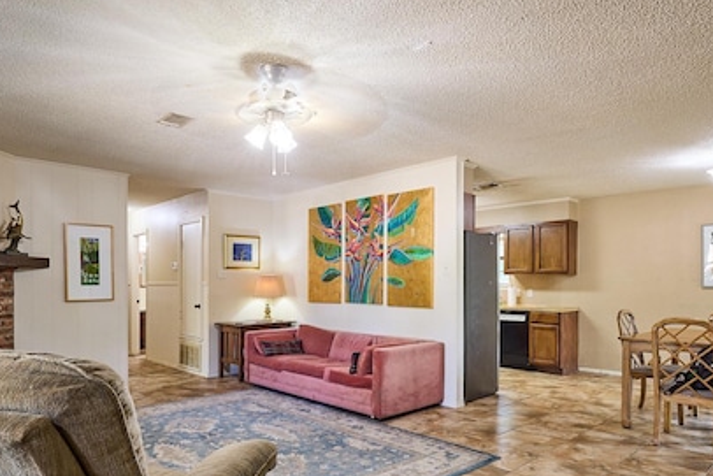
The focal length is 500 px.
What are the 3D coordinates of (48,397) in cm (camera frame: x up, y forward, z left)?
(-32, 97, 62)

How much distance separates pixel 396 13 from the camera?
233cm

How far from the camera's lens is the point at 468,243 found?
4.92 m

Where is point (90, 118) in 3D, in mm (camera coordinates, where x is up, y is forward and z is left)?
(832, 3655, 1900)

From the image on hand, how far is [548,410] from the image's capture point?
14.8ft

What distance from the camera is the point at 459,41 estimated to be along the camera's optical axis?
2.57 metres

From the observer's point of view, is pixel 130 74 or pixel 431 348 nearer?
pixel 130 74

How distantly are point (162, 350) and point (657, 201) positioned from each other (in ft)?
22.7

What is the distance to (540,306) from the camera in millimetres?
7205

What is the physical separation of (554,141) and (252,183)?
3.31 meters

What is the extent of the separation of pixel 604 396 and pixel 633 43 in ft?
12.7

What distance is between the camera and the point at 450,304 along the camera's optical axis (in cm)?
476

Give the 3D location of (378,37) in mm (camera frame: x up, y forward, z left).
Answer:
(955, 2538, -105)

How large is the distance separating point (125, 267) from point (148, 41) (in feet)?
11.2

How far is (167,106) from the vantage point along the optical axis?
135 inches

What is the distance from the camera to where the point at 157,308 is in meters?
7.24

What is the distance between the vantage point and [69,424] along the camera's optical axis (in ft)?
3.17

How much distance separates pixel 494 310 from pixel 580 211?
2624 mm

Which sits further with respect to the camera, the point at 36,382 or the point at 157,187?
the point at 157,187

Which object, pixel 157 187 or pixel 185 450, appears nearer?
pixel 185 450

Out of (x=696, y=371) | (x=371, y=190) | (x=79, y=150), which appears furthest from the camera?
(x=371, y=190)

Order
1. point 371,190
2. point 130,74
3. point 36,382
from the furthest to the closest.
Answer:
point 371,190, point 130,74, point 36,382

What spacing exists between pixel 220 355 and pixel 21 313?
86.5 inches
